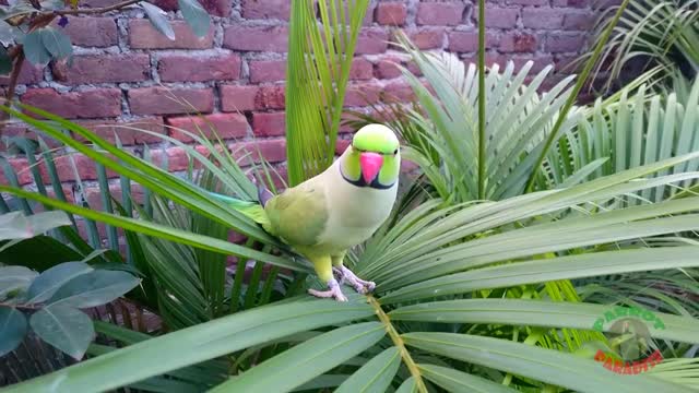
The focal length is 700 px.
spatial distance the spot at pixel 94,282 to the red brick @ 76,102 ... 80 centimeters
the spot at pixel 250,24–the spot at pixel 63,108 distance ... 48 centimeters
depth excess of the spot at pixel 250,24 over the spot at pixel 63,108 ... 23 centimeters
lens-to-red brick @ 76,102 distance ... 146 centimeters
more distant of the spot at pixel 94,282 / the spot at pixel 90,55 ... The spot at pixel 90,55
